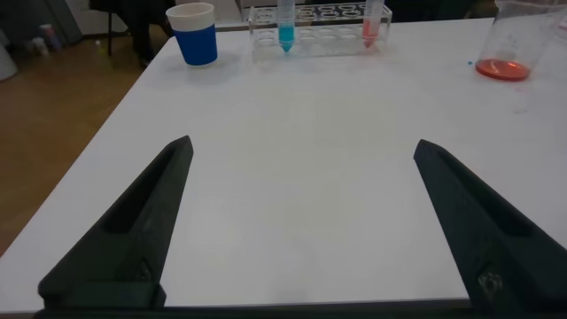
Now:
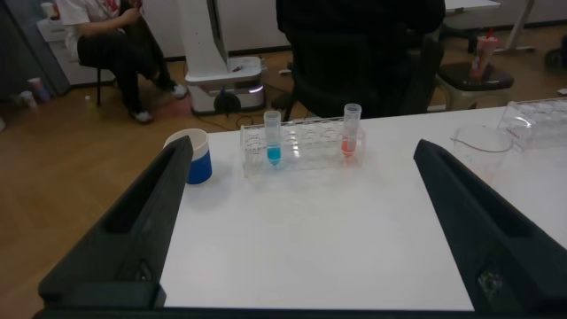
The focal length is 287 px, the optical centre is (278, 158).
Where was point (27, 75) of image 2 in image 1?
[38, 21]
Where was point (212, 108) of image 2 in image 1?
hidden
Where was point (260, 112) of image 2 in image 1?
hidden
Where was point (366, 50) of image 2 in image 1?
out of view
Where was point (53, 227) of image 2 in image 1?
[63, 162]
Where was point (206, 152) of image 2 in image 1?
[211, 26]
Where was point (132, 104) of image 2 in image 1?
[143, 50]
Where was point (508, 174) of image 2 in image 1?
[557, 62]
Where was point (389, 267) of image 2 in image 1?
[413, 130]
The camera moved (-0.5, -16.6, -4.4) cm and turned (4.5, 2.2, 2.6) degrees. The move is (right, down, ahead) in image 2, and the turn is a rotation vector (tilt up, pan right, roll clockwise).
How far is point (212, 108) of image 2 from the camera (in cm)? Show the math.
Same point in image 1: hidden, so can't triangulate
Estimated depth ≈ 218.7 cm
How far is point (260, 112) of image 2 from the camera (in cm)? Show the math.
Same point in image 1: hidden, so can't triangulate
Estimated depth ≈ 220.4 cm
